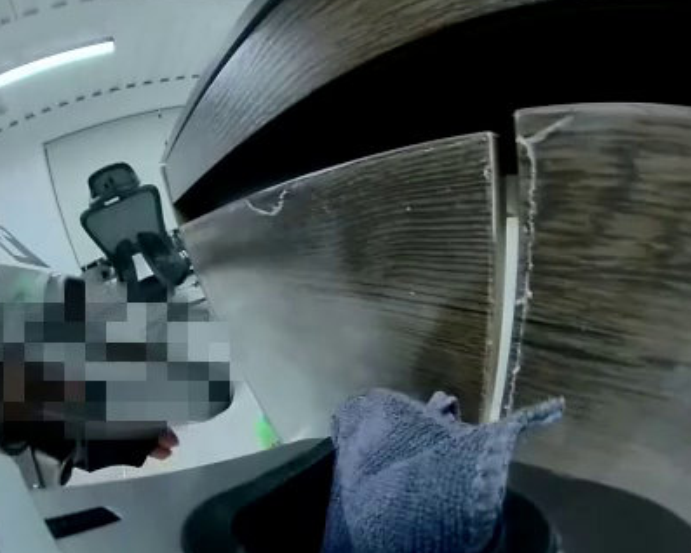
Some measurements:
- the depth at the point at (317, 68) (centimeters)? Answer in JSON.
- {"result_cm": 9.0}
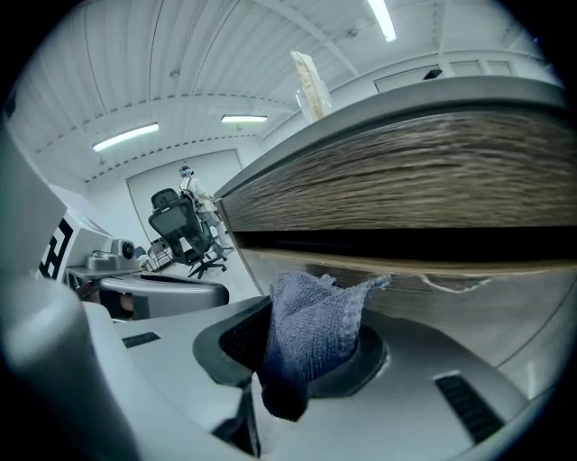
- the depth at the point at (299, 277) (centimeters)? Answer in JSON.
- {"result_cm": 7.0}
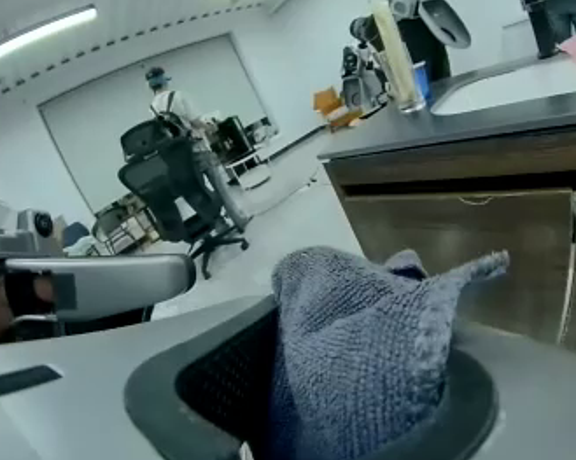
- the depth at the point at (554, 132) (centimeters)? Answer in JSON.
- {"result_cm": 18.7}
